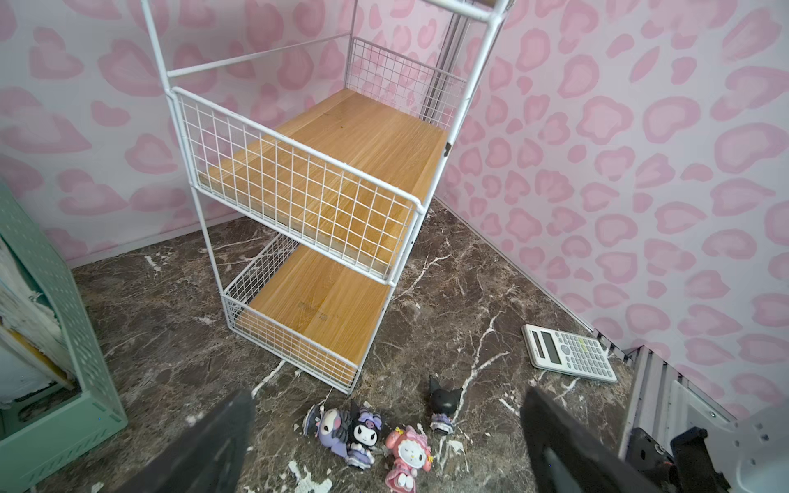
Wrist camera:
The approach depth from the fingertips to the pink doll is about 0.134m.
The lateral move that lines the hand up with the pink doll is 0.026m right.
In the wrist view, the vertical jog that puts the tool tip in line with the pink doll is 0.264m down.
